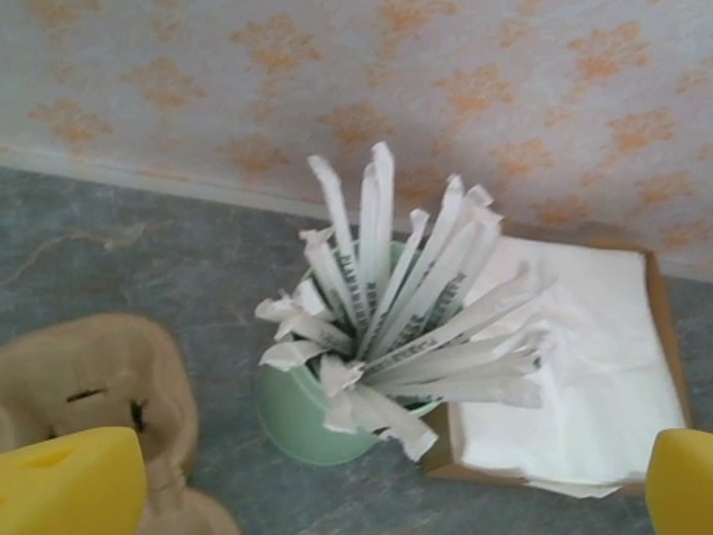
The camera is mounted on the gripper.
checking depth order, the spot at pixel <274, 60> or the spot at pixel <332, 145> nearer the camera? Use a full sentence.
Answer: Looking at the spot at pixel <274, 60> and the spot at pixel <332, 145>, the camera sits closer to the spot at pixel <274, 60>.
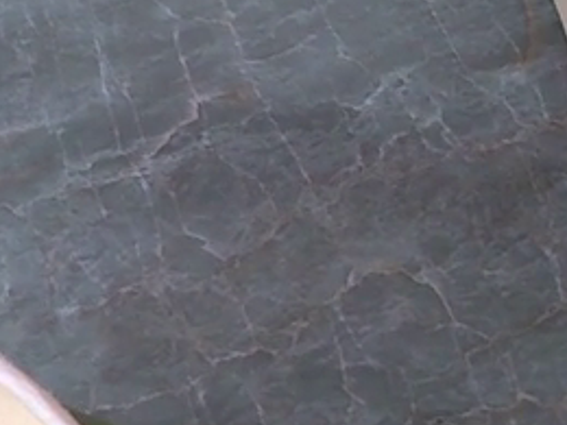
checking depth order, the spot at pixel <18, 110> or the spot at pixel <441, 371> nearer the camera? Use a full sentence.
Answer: Looking at the spot at pixel <18, 110> and the spot at pixel <441, 371>, the camera sits closer to the spot at pixel <441, 371>.
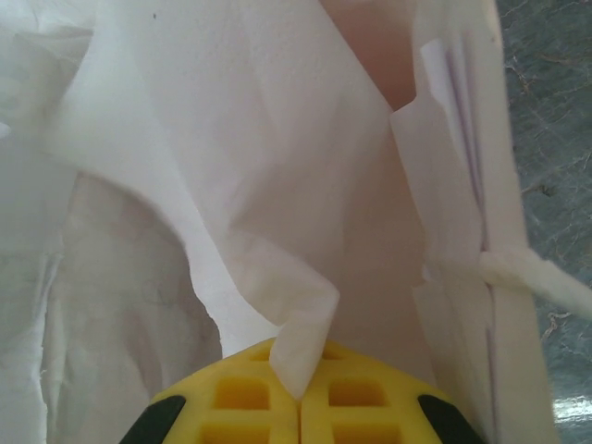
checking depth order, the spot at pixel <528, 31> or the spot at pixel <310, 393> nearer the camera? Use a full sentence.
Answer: Looking at the spot at pixel <528, 31> and the spot at pixel <310, 393>, the camera sits closer to the spot at pixel <310, 393>.
